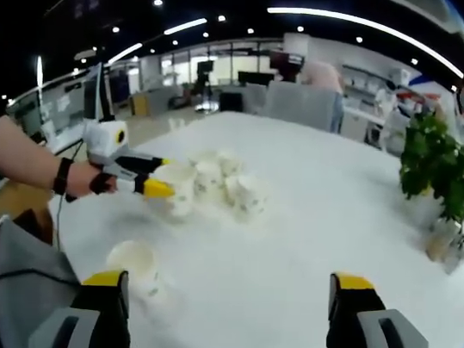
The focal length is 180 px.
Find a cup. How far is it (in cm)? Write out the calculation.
Location: (176, 174)
Endpoints: (170, 215), (176, 163)
Size in pixels = √((176 - 170)² + (215 - 163)²) = 52 px
True size ≈ 9.7 cm
Depth = focal length · true size / size in pixels = 180 · 9.7 / 52 = 33.6 cm
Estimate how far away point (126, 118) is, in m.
4.629
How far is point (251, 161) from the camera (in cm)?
57.7
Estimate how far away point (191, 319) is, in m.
0.209
